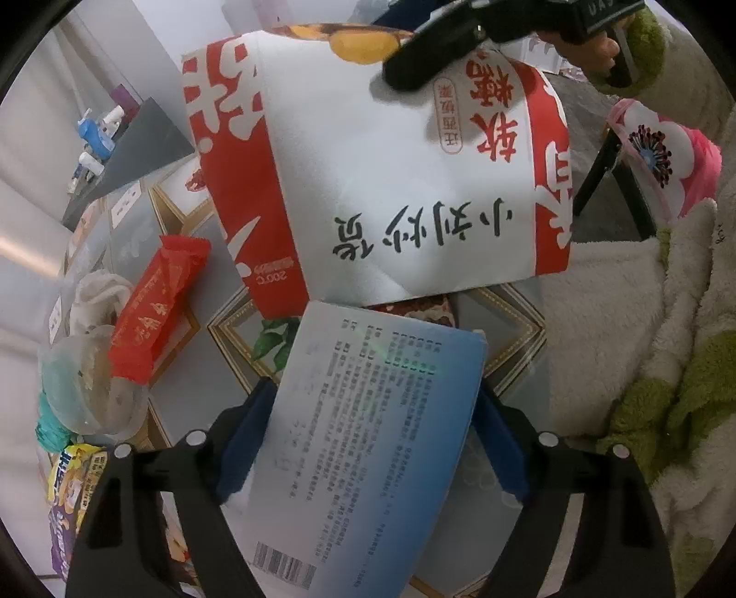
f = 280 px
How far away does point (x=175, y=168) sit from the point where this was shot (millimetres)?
222
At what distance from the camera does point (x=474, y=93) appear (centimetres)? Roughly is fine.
8
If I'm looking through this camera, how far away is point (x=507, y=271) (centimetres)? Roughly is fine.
13
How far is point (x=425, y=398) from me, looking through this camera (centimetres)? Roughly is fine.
9
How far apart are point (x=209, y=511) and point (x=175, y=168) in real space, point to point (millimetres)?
316
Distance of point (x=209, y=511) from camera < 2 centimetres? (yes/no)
No
